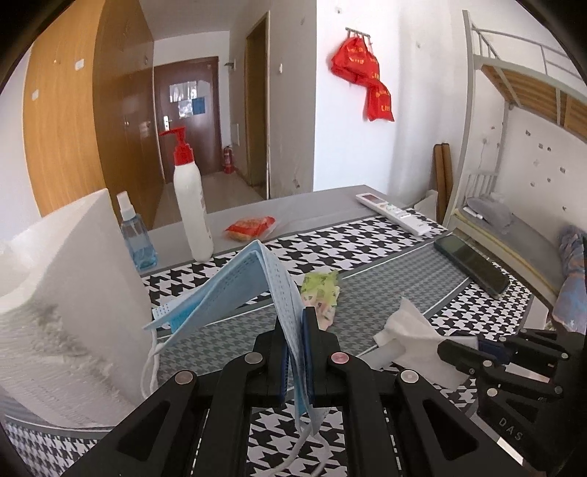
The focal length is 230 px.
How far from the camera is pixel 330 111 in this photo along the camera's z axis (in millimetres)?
1132

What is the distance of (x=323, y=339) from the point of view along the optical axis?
9.2 centimetres

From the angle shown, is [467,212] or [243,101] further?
[243,101]

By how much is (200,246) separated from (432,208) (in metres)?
2.061

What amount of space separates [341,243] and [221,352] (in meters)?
0.246

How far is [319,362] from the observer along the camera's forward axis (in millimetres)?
77

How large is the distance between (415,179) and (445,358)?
2.051 meters

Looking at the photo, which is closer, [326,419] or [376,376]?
[376,376]

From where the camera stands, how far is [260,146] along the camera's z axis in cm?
246.1

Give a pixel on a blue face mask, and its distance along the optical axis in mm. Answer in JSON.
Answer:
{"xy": [235, 290], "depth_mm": 118}

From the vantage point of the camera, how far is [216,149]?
10.439 feet

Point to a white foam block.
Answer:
(66,294)

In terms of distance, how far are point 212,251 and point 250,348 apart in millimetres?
177

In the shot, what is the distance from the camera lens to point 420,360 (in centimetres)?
15.8

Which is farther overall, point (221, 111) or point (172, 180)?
point (172, 180)

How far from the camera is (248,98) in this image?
2.065 m

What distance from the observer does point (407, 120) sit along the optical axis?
4.507 ft

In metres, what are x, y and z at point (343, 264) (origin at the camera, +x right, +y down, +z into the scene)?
(0.069, 0.012, 0.319)

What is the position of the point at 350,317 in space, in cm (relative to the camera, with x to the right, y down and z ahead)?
(6.1, 7.0, 24.1)
